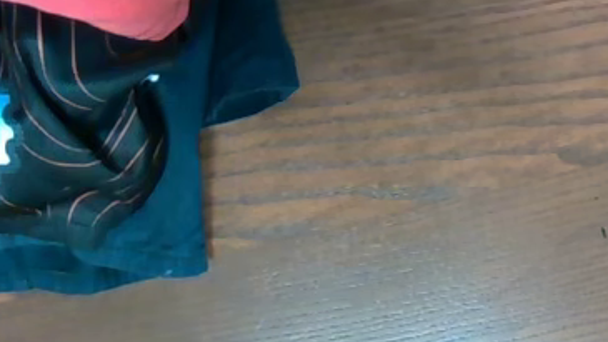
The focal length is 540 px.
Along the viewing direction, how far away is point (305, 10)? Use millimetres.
296
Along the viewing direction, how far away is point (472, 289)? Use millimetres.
276
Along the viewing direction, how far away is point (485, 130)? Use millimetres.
281
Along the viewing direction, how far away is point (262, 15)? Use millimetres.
273
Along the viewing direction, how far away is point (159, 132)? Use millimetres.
257
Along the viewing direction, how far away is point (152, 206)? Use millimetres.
270
